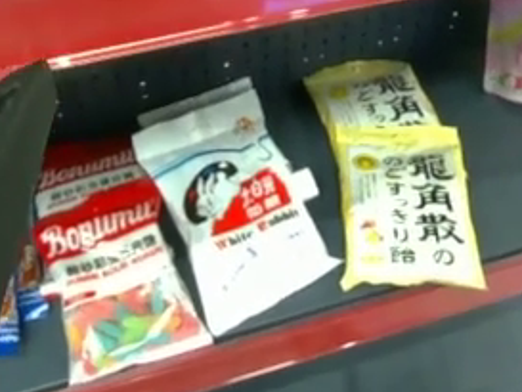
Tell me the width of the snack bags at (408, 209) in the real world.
approx. 12.2 cm
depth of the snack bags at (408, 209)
approx. 62.8 cm
